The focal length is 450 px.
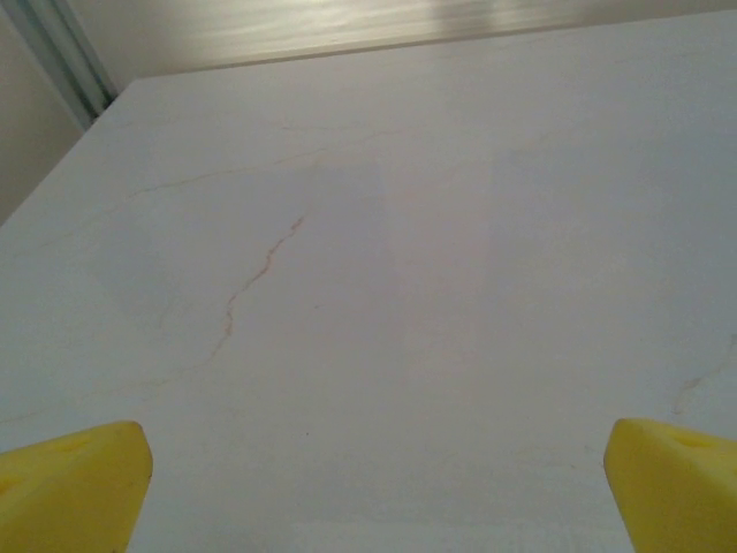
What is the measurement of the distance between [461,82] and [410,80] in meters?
0.040

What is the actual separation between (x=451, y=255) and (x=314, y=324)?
0.242 ft

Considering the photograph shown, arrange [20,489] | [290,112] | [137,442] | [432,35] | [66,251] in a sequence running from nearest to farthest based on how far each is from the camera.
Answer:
[20,489]
[137,442]
[66,251]
[290,112]
[432,35]

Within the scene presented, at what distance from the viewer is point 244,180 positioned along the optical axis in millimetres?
289

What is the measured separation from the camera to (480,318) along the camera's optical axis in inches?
7.60

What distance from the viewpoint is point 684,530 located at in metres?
0.067

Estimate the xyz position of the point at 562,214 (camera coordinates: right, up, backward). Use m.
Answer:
(0.098, 0.031, -0.228)

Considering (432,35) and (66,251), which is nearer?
(66,251)

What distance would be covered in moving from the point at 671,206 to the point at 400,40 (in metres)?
0.283

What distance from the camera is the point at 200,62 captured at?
43.1 cm

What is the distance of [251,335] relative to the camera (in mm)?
204

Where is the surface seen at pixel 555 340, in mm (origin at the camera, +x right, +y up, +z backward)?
(75, -26, -181)

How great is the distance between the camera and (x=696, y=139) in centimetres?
25.3

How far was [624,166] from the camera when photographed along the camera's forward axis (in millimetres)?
246

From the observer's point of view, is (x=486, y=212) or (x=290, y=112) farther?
(x=290, y=112)

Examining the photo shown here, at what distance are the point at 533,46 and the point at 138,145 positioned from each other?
31.8 cm

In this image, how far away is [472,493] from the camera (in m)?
0.147

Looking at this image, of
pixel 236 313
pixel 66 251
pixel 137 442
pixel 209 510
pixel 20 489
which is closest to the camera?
pixel 20 489

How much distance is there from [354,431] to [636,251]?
0.150m

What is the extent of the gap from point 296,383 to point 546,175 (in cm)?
17.5

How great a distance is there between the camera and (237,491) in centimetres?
15.8

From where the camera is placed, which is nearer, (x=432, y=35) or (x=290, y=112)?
(x=290, y=112)

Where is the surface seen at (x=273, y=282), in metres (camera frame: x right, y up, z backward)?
(-0.047, -0.003, -0.225)
